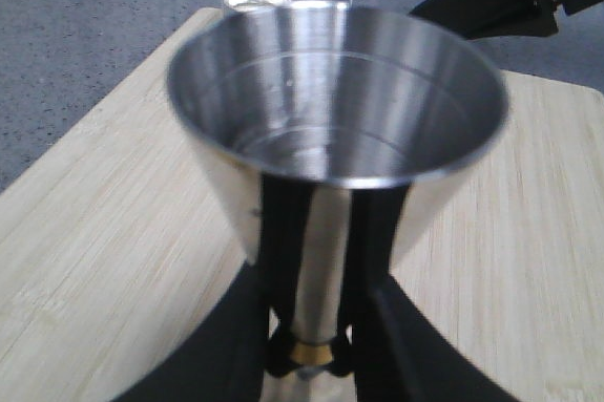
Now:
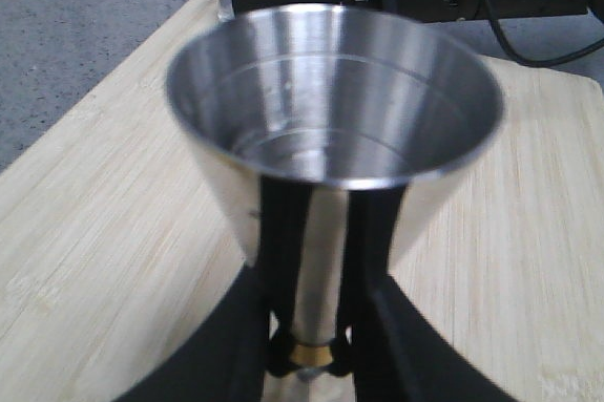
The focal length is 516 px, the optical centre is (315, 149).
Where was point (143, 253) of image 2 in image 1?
[148, 266]
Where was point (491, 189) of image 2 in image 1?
[495, 201]
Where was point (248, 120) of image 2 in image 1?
moved
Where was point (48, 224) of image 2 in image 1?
[55, 236]
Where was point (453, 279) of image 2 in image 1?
[457, 292]
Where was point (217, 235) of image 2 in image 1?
[222, 248]
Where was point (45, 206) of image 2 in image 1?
[52, 219]
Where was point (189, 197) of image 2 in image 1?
[194, 210]
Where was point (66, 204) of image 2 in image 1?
[72, 216]
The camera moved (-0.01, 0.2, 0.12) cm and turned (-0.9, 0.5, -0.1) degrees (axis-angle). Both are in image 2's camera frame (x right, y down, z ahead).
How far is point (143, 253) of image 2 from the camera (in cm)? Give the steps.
Match in image 1: (148, 266)
Lens distortion: small
With the camera's turn undone = (148, 266) rotated by (0.9, -0.5, 0.1) degrees = (143, 258)
Shift in y = 258 - 253 = 5 px, too small to triangulate
Depth by eye: about 19.4 cm
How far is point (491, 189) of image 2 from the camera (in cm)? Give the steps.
Match in image 1: (495, 201)
Lens distortion: small
With the camera's turn undone = (495, 201) rotated by (0.9, -0.5, 0.1) degrees = (490, 193)
Shift in y = 193 - 189 = 4 px, too small to triangulate
Depth by eye: about 24.5 cm
